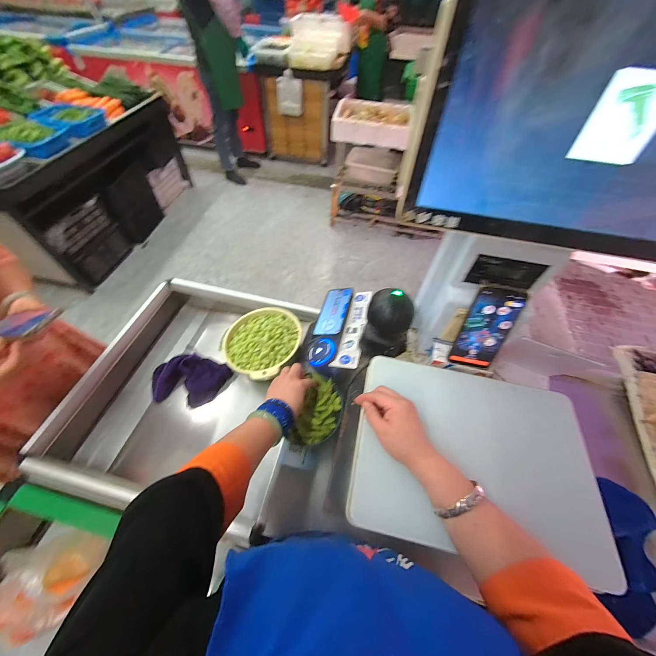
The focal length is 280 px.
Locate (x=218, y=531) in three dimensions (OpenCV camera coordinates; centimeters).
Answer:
(-12.5, 23.3, 31.6)

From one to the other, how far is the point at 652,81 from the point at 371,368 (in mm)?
440

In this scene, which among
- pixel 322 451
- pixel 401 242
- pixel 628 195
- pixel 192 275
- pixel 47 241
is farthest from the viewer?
pixel 401 242

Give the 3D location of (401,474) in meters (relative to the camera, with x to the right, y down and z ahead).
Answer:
(0.102, 0.204, 0.385)

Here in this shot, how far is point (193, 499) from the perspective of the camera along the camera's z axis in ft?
0.987

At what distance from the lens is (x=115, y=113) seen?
187.8 cm

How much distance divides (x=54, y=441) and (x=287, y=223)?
2.289m

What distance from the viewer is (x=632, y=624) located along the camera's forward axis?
0.449m

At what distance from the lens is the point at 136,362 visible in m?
0.779

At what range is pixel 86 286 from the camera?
1.884 meters

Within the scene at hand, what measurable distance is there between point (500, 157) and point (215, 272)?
214.7 centimetres

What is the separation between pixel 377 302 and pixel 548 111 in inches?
13.46

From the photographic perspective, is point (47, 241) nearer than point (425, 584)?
No

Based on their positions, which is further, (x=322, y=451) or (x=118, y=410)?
(x=118, y=410)

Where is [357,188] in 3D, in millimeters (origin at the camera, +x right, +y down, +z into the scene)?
(248, -1172, 2319)

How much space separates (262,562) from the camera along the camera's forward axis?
0.800 ft

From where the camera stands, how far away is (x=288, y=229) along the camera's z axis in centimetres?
249.0

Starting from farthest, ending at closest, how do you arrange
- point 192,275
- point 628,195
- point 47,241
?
point 192,275 → point 47,241 → point 628,195

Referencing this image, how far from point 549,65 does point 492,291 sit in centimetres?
26.2

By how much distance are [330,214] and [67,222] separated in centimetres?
182.1

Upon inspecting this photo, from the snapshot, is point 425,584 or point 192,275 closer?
point 425,584

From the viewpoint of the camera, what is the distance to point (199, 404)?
0.696m

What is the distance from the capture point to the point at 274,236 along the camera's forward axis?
245.2cm
